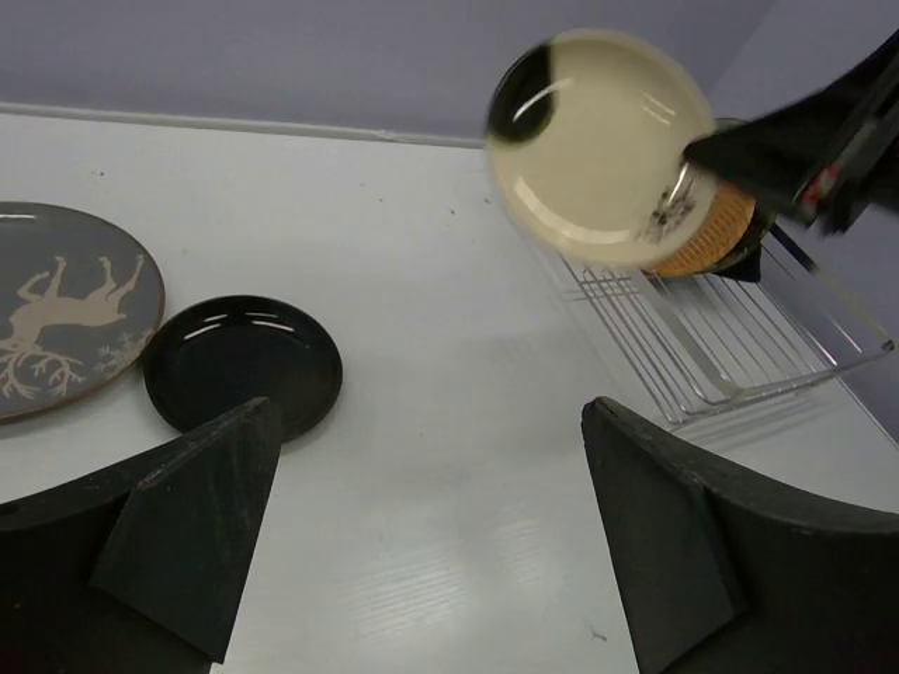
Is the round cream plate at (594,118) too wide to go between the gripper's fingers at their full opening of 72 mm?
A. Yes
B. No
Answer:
A. Yes
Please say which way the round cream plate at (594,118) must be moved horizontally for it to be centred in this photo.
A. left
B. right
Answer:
A. left
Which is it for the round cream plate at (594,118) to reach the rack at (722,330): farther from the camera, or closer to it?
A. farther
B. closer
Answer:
A. farther
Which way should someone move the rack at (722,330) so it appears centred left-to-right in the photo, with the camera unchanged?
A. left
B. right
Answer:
A. left
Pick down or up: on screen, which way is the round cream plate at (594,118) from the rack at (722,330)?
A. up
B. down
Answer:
A. up
